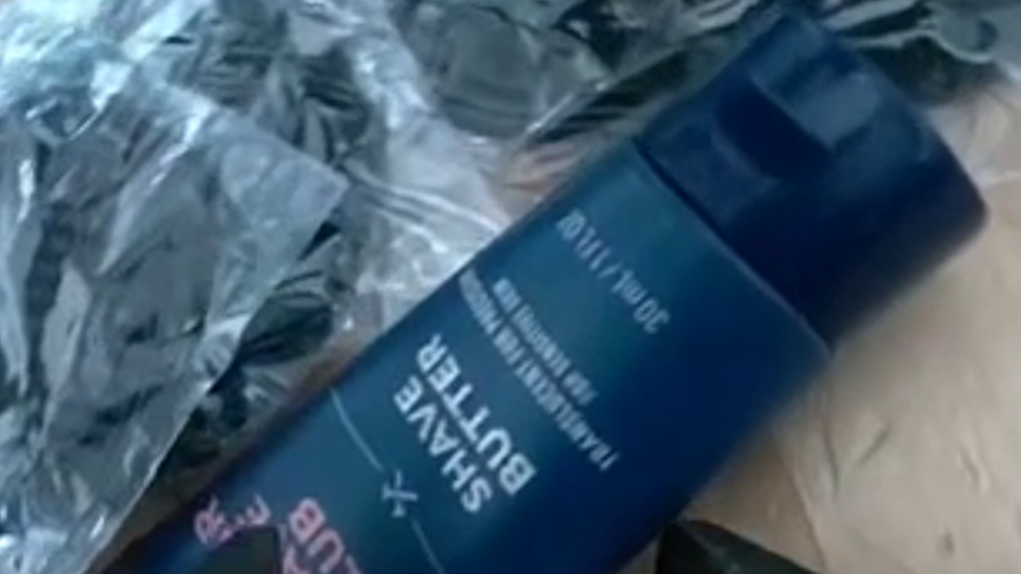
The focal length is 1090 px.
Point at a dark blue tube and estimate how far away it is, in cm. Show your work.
Position in the image: (535, 422)
Edges: (407, 317), (632, 554)
Apparent size = √((632 − 407)² + (554 − 317)²) = 327 px
True size ≈ 3.2 cm
Distance = focal length × true size / apparent size = 1090 × 3.2 / 327 = 10.7 cm
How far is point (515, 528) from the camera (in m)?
0.10
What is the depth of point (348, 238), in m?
0.12
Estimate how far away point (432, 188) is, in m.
0.12
